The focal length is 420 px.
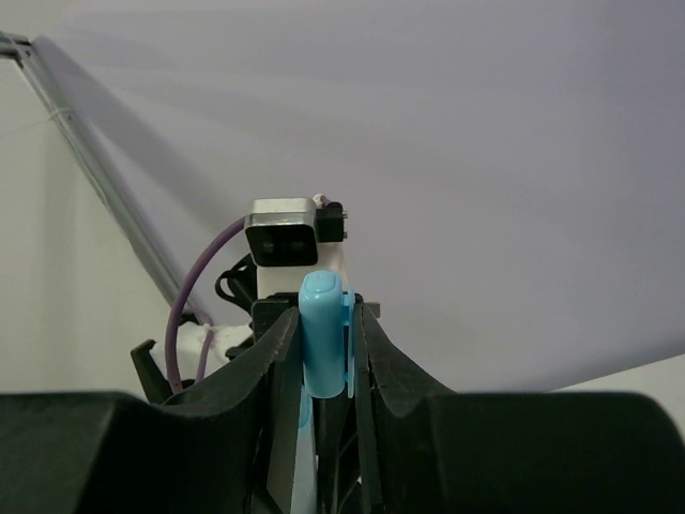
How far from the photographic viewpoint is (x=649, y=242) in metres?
0.594

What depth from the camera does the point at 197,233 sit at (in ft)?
2.527

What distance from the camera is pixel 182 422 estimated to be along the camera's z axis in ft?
0.140

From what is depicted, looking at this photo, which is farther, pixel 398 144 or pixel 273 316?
pixel 398 144

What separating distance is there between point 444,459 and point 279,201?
23.8 cm

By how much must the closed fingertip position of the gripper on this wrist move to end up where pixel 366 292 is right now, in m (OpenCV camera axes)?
(0.043, 0.037, 0.579)

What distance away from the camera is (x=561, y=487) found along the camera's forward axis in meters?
0.029

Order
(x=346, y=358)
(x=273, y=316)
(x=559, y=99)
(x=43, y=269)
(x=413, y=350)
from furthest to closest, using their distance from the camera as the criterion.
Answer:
(x=43, y=269) > (x=413, y=350) > (x=559, y=99) > (x=273, y=316) > (x=346, y=358)

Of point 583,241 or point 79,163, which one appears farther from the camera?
point 79,163

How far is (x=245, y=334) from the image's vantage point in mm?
444

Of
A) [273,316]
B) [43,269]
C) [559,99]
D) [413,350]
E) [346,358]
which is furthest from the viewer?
[43,269]

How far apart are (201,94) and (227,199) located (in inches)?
6.83

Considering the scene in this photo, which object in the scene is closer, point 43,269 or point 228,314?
point 228,314

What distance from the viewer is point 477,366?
0.722 meters

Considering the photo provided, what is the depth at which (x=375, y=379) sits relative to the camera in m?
0.083

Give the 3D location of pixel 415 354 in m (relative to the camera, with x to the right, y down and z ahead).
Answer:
(0.125, 0.166, 0.744)

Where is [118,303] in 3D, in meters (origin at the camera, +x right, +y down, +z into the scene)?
(-0.463, 0.088, 0.859)

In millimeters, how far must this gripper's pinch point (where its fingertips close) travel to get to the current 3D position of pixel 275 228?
114

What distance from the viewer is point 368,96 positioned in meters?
0.620

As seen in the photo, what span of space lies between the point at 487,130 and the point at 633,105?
18.2 cm

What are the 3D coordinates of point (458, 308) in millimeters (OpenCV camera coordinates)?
(188, 80, 697)

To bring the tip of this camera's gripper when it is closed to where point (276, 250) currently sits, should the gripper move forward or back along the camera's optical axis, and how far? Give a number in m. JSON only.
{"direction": "forward", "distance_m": 0.118}

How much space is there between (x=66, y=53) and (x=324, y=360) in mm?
836

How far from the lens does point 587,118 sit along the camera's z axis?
56.2 centimetres

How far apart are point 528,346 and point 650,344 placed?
0.175 meters

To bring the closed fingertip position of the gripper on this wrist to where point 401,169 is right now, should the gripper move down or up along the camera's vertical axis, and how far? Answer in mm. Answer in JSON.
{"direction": "up", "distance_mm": 157}

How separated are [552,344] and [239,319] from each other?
53.5 centimetres
